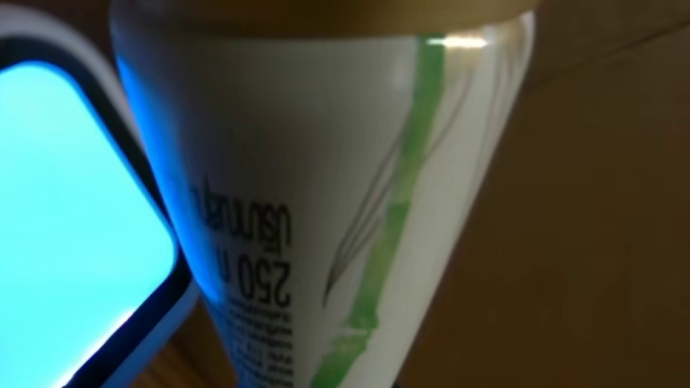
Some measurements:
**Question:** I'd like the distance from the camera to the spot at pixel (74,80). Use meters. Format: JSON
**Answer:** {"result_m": 0.09}

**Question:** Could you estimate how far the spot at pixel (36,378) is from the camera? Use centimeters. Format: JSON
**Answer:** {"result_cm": 8}

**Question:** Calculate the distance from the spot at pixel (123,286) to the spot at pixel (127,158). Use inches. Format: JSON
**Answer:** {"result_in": 1}

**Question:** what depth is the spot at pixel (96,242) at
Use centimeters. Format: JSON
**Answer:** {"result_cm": 9}

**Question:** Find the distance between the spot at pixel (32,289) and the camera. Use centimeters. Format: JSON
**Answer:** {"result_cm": 8}

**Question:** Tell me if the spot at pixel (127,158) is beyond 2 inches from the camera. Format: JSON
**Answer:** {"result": true}

